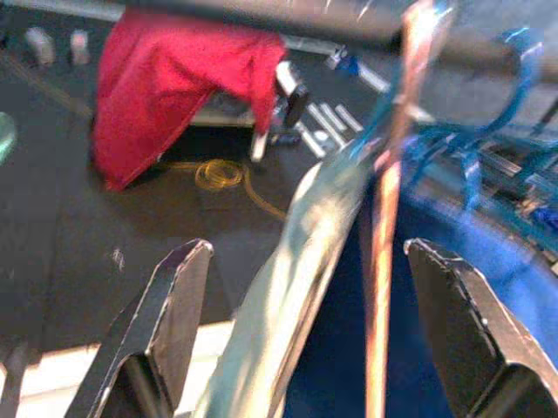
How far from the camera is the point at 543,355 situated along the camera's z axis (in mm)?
66

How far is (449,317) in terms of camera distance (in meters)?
0.084

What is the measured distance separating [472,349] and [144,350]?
66mm

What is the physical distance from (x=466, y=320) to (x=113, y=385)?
7.1cm

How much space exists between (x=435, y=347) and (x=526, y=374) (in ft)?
0.091

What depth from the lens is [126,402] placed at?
0.218 ft

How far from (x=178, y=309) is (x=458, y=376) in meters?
0.065

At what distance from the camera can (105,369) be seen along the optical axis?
6.5 cm

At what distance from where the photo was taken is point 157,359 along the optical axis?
7.0 cm

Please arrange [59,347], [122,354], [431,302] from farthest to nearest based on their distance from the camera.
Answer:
[59,347] → [431,302] → [122,354]

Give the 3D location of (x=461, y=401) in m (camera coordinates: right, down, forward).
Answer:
(0.040, 0.043, 0.079)

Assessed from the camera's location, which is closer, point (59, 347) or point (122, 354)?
point (122, 354)

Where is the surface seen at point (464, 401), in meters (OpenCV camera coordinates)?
(0.040, 0.043, 0.078)

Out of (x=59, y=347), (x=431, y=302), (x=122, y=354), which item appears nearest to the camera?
(x=122, y=354)

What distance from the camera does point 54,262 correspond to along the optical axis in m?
0.982

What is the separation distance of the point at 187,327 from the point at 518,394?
7.1 cm

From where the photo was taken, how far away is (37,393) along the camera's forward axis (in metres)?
0.783

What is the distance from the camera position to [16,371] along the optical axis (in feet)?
2.629

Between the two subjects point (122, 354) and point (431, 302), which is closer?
point (122, 354)

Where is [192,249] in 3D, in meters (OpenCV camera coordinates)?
(-0.024, 0.012, 0.097)

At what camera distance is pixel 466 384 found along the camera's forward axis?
0.077 meters
